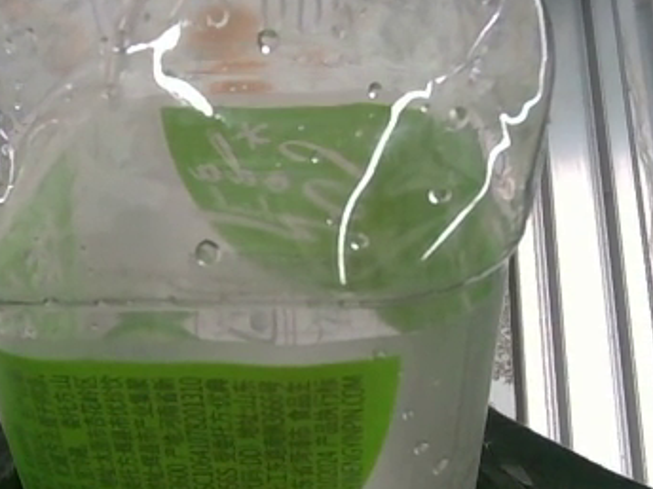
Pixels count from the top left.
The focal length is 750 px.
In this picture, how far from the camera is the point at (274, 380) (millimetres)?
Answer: 64 millimetres
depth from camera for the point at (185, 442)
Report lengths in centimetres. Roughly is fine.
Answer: 7 centimetres
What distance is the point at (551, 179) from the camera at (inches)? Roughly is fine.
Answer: 15 inches
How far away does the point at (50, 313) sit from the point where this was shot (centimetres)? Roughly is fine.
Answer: 6 centimetres
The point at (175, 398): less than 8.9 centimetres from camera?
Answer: yes
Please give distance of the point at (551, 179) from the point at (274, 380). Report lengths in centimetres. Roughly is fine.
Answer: 34 centimetres
